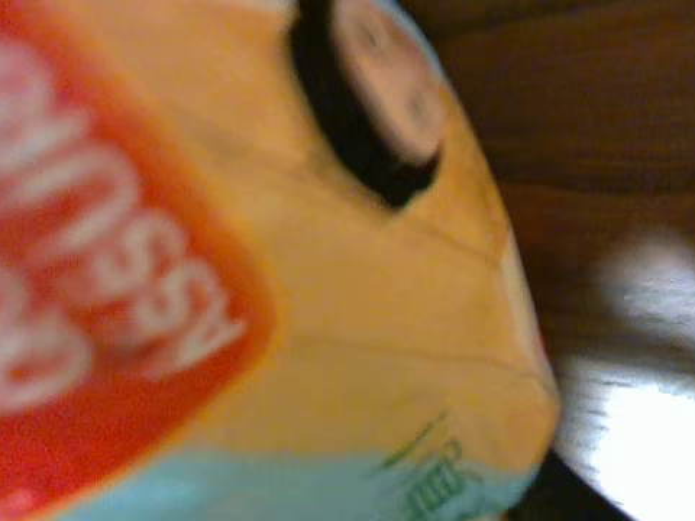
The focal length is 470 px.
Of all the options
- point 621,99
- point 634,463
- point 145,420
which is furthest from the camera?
point 634,463

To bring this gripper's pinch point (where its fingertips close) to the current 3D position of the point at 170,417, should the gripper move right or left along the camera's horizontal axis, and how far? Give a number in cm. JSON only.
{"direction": "left", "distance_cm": 2.6}

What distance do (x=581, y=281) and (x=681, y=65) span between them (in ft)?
0.127

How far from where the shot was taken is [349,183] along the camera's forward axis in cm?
6.2

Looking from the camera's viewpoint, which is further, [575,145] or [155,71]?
[575,145]

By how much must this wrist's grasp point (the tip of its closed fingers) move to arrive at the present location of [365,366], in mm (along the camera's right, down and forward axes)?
(-6, -21, -37)

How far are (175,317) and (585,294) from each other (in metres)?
0.071

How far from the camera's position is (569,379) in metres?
0.094

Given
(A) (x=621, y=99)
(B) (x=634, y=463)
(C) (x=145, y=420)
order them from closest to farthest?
(C) (x=145, y=420) → (A) (x=621, y=99) → (B) (x=634, y=463)

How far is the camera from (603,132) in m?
0.073

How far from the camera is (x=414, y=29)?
8.5 centimetres

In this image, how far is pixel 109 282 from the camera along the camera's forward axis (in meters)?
0.051

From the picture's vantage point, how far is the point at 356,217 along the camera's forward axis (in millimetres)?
61

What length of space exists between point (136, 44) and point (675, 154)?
0.074 metres

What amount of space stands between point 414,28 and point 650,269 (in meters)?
0.060

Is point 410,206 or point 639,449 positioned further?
point 639,449

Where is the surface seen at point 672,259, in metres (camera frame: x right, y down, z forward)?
(0.053, 0.000, 0.072)

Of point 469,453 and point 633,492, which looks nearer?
point 469,453

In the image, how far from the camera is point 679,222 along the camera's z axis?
7.0cm

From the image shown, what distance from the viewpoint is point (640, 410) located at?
0.281ft

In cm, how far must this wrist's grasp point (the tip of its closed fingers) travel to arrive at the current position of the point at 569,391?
3.9

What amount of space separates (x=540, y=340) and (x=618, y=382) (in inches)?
0.64

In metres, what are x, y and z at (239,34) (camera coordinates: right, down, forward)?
(-0.013, -0.028, 0.058)

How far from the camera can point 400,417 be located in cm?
5.8

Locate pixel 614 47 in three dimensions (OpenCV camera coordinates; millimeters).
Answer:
(40, -32, 67)
